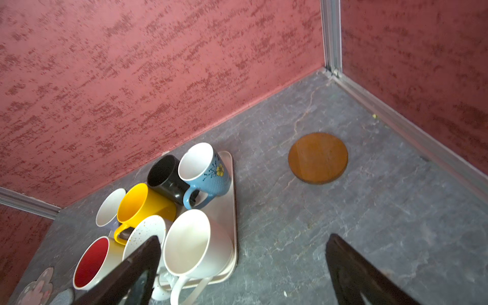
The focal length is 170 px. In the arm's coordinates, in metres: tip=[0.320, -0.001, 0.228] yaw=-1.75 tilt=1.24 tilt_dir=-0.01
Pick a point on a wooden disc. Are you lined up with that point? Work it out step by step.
Wooden disc: pixel (317, 155)
Going straight down, the gripper lands at: (310, 285)
Gap right in the picture ≈ 0.068 m
Gap up in the picture ≈ 0.190 m
Picture right, in the arm's axes = (cos(yaw), sin(yaw)) = (cos(-1.75), sin(-1.75)) = (-0.178, -0.984)
Picture up, in the arm's axes = (-sin(yaw), cos(yaw)) = (0.984, -0.178)
Move = gap right × picture right + gap up × picture up = 0.068 × (-0.178, -0.984) + 0.190 × (0.984, -0.178) = (0.175, -0.101) m
Goal = tip + move = (0.320, -0.001) + (0.175, -0.101) = (0.495, -0.102) m
Length of the move = √(0.175² + (-0.101)²) = 0.202 m
Lined up (within 0.02 m)? 0.202 ≥ 0.02, so no
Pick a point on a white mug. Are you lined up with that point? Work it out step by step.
White mug: pixel (197, 249)
Going straight down, the gripper lands at: (310, 285)
Gap right in the picture ≈ -0.169 m
Gap up in the picture ≈ 0.052 m
Picture right, in the arm's axes = (cos(yaw), sin(yaw)) = (cos(-1.75), sin(-1.75)) = (-0.178, -0.984)
Picture up, in the arm's axes = (-sin(yaw), cos(yaw)) = (0.984, -0.178)
Move = gap right × picture right + gap up × picture up = -0.169 × (-0.178, -0.984) + 0.052 × (0.984, -0.178) = (0.081, 0.157) m
Goal = tip + move = (0.320, -0.001) + (0.081, 0.157) = (0.401, 0.156) m
Length of the move = √(0.081² + 0.157²) = 0.177 m
Lined up (within 0.02 m)? 0.177 ≥ 0.02, so no
